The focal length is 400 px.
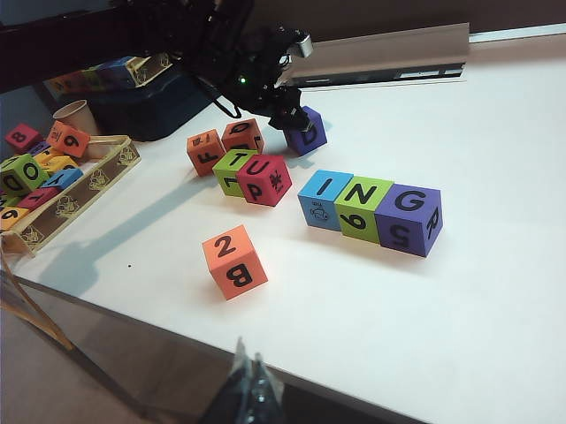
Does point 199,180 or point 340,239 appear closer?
point 340,239

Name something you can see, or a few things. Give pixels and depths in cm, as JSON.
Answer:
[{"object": "purple block", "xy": [307, 131], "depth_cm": 61.3}]

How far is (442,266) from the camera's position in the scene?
0.394m

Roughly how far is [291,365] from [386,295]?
11.0 centimetres

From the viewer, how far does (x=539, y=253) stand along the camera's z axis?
37.5 centimetres

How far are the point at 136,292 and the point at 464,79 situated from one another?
1.943 feet

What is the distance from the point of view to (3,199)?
713 millimetres

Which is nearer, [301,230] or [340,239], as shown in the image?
[340,239]

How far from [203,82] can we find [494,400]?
47.6 cm

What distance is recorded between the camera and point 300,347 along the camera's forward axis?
0.370 meters

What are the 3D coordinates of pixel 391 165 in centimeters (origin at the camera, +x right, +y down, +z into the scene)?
(13.8, -6.1, 54.2)

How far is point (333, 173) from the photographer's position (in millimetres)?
477

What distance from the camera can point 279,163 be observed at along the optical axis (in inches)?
21.15

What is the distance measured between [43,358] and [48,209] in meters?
1.137

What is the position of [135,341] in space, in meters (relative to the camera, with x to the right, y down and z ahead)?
(-0.536, 0.459, 1.420)

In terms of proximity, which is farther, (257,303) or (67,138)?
(67,138)

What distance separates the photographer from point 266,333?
0.392 meters

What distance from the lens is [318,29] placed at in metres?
0.860
